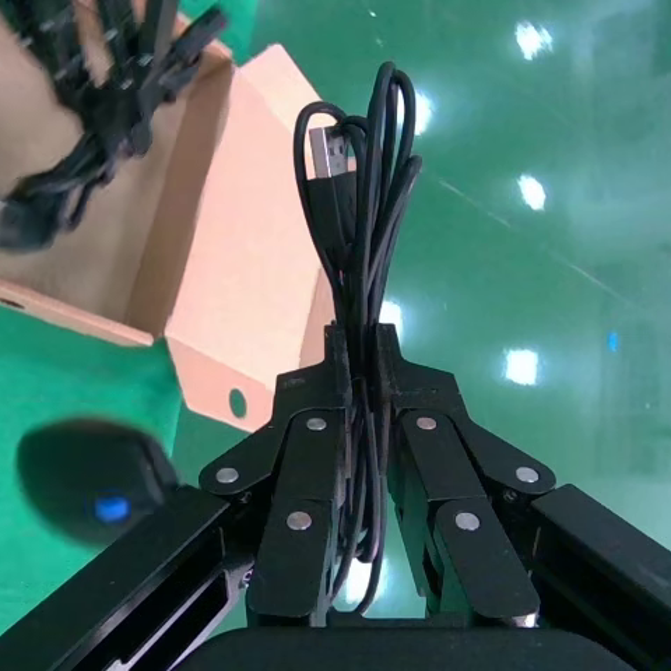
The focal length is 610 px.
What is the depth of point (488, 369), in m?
1.87
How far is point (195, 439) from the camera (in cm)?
48.6
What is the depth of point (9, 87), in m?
0.40
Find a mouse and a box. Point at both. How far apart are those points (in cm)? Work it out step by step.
Mouse: at (97, 475), depth ≈ 42.7 cm
Box: at (183, 264), depth ≈ 42.8 cm
Difference across the image ≈ 16.0 cm
Depth difference = 42.8 - 42.7 = 0.1 cm
Straight-line distance = √(difference across the image² + depth difference²) = √(16.0² + 0.1²) = 16.0 cm
